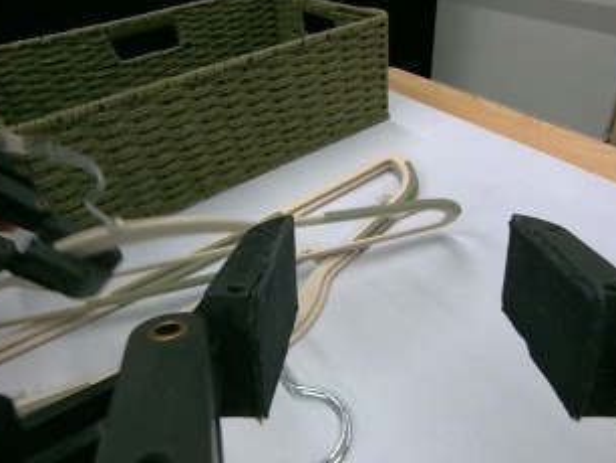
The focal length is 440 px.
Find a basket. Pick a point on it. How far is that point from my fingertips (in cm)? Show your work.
Where the fingertips would meet: pixel (398, 246), depth ≈ 11.2 cm
Basket: pixel (202, 89), depth ≈ 37.6 cm
Forward = object depth - fingertip depth = 37.6 - 11.2 = 26.4 cm
Right of the fingertips ≈ -14.8 cm
Down from the fingertips ≈ -12.0 cm
Straight-line distance = sqrt(forward^2 + right^2 + down^2) = sqrt(26.4^2 + (-14.8)^2 + (-12.0)^2) = 32.6 cm
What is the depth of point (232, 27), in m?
0.61
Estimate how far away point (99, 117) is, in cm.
33.8
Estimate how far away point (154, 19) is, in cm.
54.2
